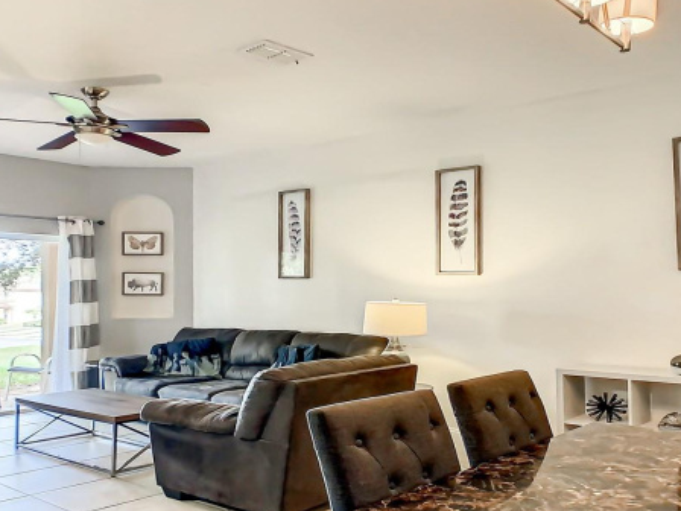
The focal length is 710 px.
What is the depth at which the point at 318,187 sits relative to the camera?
6352 millimetres

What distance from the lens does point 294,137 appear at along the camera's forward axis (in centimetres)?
611

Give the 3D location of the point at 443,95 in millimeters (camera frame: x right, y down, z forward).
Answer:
(678, -1058, 4830)

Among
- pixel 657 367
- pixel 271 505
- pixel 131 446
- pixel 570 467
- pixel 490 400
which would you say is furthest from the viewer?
pixel 131 446

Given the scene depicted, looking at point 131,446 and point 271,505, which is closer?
point 271,505

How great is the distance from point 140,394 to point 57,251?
221 centimetres

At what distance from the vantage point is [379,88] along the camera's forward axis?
4.66 meters

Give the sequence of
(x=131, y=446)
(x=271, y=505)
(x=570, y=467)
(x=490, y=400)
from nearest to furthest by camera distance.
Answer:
(x=570, y=467) < (x=490, y=400) < (x=271, y=505) < (x=131, y=446)

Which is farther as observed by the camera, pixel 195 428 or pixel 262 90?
pixel 262 90

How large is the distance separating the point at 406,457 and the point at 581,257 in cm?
345

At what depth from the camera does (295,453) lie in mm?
3507

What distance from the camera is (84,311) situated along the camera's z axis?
7092 mm

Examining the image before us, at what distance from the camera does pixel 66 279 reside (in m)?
7.11

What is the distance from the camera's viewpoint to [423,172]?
221 inches

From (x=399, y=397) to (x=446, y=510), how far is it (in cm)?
45

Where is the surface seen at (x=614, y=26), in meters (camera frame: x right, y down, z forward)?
(0.92, -0.76, 2.47)

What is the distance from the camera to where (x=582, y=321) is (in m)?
4.70

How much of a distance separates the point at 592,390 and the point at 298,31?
9.27ft

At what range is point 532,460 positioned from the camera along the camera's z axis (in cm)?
175

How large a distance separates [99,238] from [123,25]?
428 cm

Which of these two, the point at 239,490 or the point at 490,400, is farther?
the point at 239,490

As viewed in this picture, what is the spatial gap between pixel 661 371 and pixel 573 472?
292cm

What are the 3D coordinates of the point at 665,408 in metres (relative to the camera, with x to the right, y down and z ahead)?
(1.97, 0.93, 4.33)
